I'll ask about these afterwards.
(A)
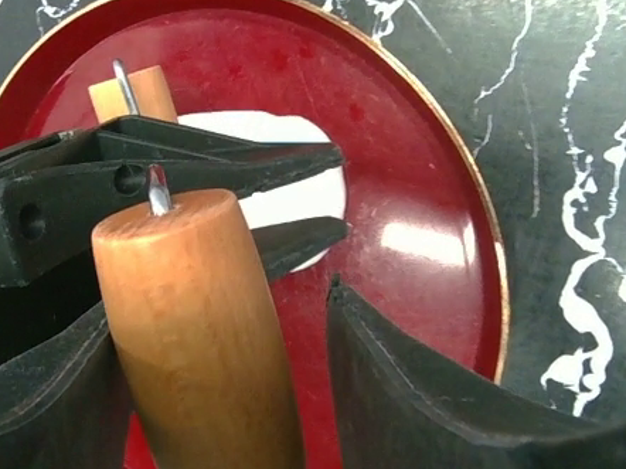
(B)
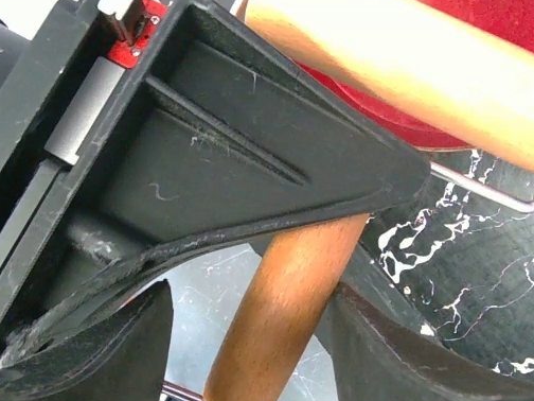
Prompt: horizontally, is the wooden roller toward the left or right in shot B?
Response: right

